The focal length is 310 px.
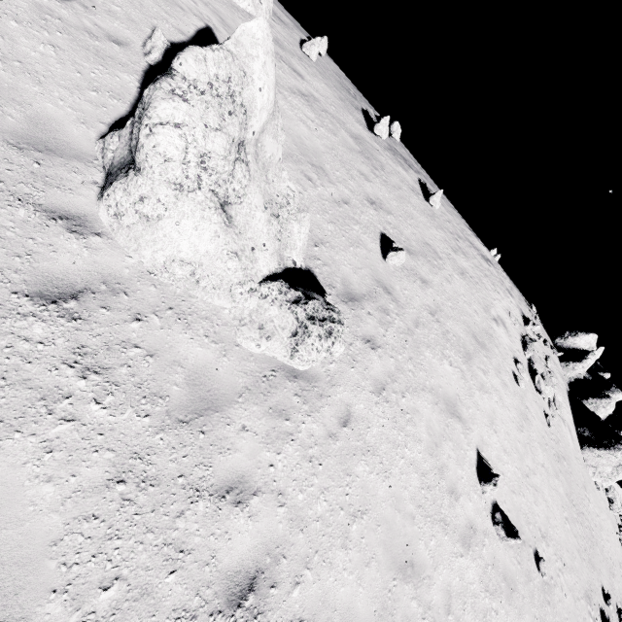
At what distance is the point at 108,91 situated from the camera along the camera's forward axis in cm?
524

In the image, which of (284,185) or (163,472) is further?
(284,185)

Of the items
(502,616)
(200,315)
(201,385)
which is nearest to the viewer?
(201,385)

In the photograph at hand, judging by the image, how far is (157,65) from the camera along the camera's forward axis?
5859 mm

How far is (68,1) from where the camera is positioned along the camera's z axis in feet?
17.9

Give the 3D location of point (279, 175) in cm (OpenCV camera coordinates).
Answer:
(-62, -268, 615)

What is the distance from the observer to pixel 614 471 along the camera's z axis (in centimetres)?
1816

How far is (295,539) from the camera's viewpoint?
442 centimetres

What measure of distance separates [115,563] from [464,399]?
9213mm

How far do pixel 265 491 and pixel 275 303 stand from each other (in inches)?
110

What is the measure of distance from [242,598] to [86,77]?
25.9 ft

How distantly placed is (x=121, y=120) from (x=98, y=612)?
6.51 m

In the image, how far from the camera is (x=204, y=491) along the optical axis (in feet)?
12.7

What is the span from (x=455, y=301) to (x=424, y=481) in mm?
7041

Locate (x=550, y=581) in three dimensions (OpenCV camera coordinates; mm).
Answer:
(7234, 8173, 9391)

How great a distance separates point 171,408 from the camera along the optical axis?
3.97 metres

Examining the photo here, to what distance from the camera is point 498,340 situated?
537 inches

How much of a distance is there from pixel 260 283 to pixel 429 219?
33.8 feet

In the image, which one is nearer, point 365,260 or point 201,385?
point 201,385

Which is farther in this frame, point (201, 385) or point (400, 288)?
point (400, 288)

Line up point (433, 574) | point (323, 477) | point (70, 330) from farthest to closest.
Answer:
point (433, 574)
point (323, 477)
point (70, 330)

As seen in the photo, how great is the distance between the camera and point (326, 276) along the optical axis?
714 cm

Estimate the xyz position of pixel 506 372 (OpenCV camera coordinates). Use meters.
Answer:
(8.20, 2.58, 13.02)
